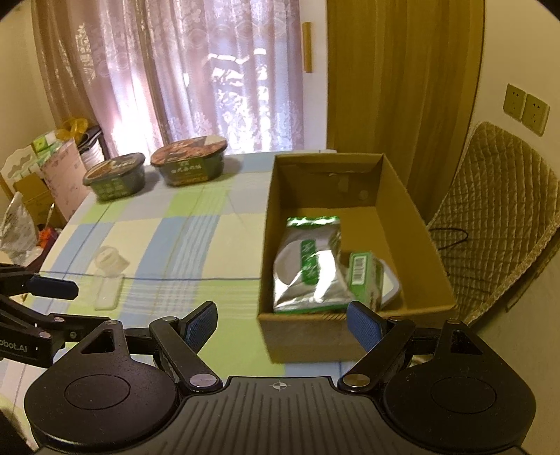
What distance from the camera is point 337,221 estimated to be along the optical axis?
38.2 centimetres

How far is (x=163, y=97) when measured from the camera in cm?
129.6

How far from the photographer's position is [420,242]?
0.321m

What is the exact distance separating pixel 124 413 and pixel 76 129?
5.993ft

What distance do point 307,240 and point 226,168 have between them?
475 mm

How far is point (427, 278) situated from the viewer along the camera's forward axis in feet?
0.977

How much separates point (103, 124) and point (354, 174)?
68.36 inches

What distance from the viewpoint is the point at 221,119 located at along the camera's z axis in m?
1.487

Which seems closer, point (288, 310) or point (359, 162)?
point (288, 310)

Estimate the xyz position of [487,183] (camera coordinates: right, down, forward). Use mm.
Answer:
(576, -162, 545)

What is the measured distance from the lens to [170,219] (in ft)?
1.835

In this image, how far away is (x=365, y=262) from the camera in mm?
320

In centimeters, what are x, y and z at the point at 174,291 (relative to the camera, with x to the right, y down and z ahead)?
(-18.3, 8.5, 42.3)

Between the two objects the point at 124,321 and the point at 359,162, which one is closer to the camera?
the point at 124,321

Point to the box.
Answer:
[269,245]

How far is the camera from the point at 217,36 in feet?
3.573

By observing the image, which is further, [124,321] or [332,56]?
[332,56]

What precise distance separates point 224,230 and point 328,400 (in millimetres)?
491
